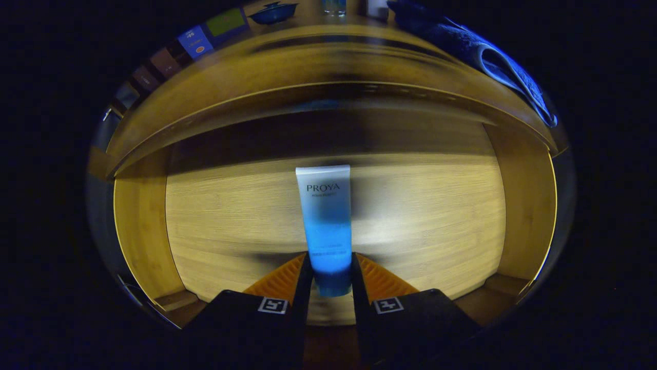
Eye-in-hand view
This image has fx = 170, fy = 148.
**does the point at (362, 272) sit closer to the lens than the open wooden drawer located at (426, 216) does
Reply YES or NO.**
YES

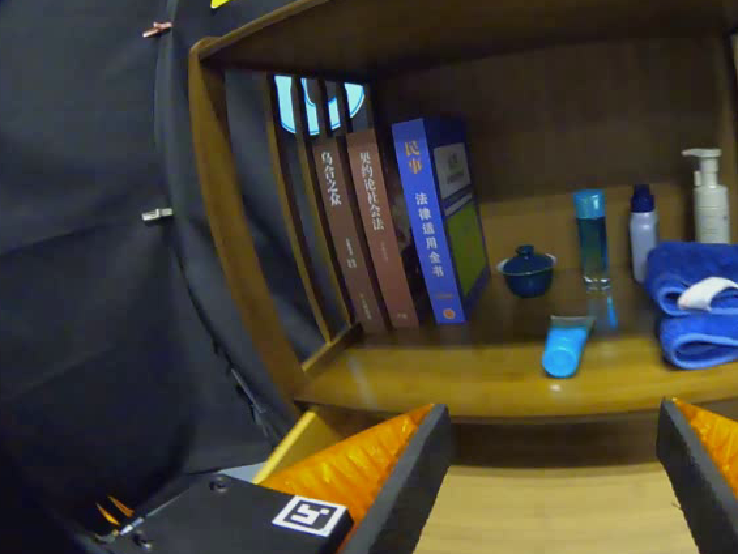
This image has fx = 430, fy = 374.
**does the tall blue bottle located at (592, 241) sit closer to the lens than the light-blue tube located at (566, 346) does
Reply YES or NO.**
NO

